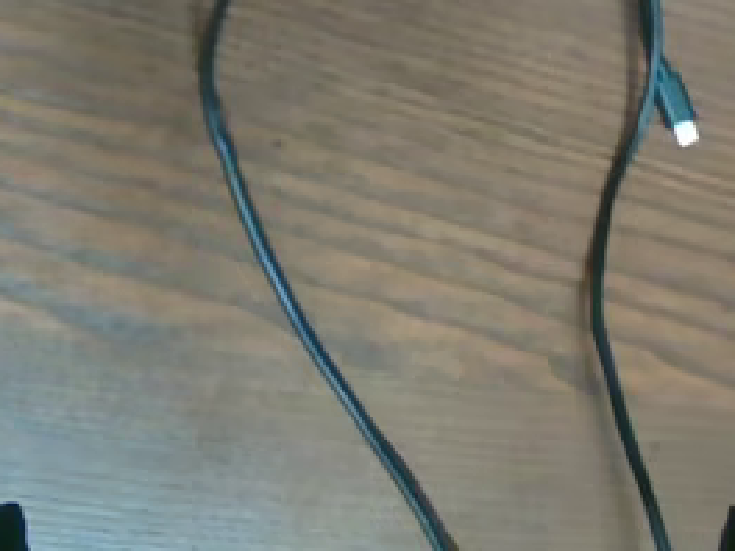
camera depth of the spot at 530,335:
33.1 cm
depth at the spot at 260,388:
30.1 cm
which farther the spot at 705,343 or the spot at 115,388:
the spot at 705,343
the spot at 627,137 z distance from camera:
34.7 cm
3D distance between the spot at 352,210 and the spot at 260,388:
6.8 cm
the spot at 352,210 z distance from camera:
31.2 cm
